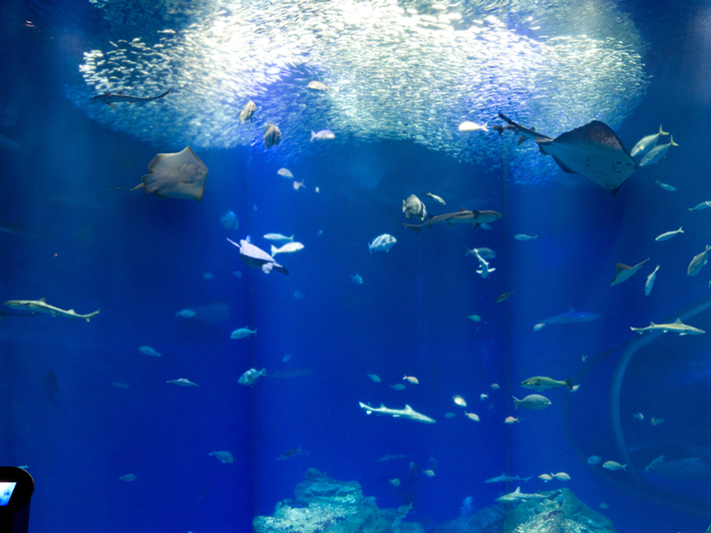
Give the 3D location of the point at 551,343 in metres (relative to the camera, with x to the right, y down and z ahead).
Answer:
(5.03, 1.97, 10.23)

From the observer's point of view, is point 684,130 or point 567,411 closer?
point 684,130

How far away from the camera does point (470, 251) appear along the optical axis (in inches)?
255

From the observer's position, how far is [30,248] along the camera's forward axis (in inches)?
321

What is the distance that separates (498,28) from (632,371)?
8783mm

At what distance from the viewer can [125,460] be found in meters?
10.4

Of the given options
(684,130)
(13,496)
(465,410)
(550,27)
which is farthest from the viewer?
(465,410)

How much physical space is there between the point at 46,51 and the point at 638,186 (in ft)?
37.3

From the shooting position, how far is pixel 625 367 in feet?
31.7

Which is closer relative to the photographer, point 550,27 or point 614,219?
point 550,27

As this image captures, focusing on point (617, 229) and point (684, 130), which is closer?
point (684, 130)

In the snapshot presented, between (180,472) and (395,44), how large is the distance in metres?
11.2

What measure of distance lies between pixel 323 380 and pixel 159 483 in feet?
15.8

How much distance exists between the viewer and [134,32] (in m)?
6.49

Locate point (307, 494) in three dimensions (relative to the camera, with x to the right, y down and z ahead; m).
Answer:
(-1.12, 5.45, 9.90)

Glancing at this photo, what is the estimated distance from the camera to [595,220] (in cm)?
948

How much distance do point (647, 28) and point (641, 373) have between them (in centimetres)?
796

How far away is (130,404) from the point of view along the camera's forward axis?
10.2 m

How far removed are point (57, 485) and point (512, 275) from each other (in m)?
11.5

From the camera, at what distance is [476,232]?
1060 centimetres

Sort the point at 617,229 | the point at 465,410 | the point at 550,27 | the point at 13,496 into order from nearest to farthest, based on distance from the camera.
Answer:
the point at 13,496, the point at 550,27, the point at 617,229, the point at 465,410

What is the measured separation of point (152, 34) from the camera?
6.54 m

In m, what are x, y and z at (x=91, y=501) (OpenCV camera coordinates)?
(-6.23, 5.59, 10.20)
